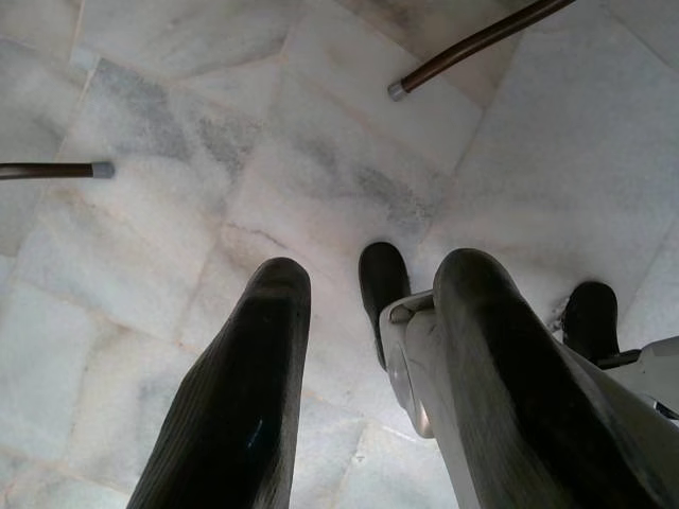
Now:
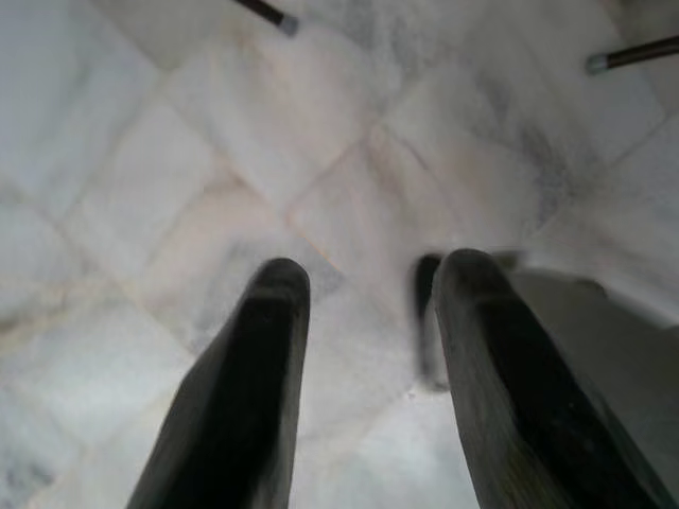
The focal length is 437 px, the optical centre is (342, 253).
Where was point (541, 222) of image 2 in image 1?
[411, 252]
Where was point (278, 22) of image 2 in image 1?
[90, 173]
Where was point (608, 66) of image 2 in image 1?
[406, 90]
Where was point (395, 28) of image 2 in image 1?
[202, 130]
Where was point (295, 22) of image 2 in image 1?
[108, 163]
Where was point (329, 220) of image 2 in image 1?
[217, 329]
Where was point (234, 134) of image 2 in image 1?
[99, 286]
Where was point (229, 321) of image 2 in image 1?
on the gripper
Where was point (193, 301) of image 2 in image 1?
[127, 453]
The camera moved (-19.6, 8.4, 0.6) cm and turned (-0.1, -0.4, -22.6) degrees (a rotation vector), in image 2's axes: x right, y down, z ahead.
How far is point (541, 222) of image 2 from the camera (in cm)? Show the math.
Match in image 1: (411, 252)
Lens distortion: small
Corrected for the turn = (411, 252) rotated by (0.1, 0.4, 22.6) degrees = (409, 278)
Parallax in x = 409 − 541 = -132 px
Pixels from centre = 409 − 342 = 67 px
Depth = (focal length × move right − pixels from centre × move ahead) ÷ parallax = (437 × (-19.6) − 67 × 0.6) ÷ (-132) = (-8565.2 − 40.2) ÷ (-132) = -8605.4 ÷ (-132) = 65.2 cm
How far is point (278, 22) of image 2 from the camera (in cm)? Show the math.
Match in image 1: (90, 173)
Lens distortion: small
Corrected for the turn = (90, 173) rotated by (0.1, 0.4, 22.6) degrees = (144, 83)
Parallax in x = 144 − 278 = -134 px
Pixels from centre = 144 − 342 = -198 px
Depth = (focal length × move right − pixels from centre × move ahead) ÷ parallax = (437 × (-19.6) − (-198) × 0.6) ÷ (-134) = (-8565.2 − (-118.8)) ÷ (-134) = -8446.4 ÷ (-134) = 63.0 cm
